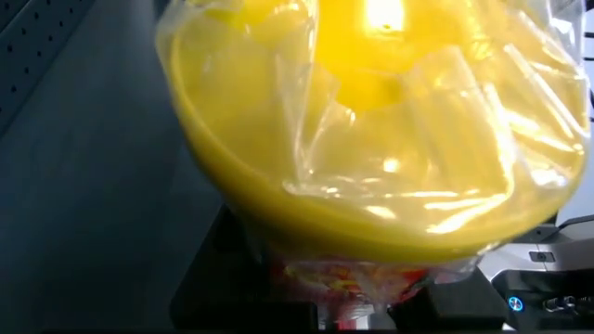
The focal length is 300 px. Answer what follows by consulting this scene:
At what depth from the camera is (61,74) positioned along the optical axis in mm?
320

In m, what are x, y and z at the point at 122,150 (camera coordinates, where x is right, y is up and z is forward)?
(-0.158, 0.021, 0.276)

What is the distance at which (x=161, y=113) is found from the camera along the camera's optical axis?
0.989ft

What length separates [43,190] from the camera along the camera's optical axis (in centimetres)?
24.9

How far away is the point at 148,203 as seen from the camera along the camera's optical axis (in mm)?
251

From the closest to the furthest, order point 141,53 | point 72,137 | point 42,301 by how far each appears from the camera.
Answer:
point 42,301, point 72,137, point 141,53

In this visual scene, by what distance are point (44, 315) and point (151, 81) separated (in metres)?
0.23

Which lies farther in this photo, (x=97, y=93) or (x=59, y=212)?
(x=97, y=93)

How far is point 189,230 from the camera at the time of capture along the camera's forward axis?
24.1 centimetres

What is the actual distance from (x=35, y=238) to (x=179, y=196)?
4.18 inches

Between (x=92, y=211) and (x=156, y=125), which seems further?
(x=156, y=125)

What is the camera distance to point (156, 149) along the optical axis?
0.916 feet

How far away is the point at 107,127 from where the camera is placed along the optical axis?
288 millimetres

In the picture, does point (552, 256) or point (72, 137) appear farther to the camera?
point (552, 256)

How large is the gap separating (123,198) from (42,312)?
0.299 feet

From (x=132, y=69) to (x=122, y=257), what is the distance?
8.37 inches

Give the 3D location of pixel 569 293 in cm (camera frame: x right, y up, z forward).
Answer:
(32.0, -14.0, 35.7)

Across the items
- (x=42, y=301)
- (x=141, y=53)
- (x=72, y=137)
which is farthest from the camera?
(x=141, y=53)

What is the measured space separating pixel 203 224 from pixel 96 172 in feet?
0.36

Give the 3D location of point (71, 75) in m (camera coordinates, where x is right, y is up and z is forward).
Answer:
(-0.239, 0.105, 0.321)

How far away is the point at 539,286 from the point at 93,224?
47.1cm

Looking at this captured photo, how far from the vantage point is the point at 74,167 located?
0.862ft

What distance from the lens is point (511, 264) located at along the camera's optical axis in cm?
36.1
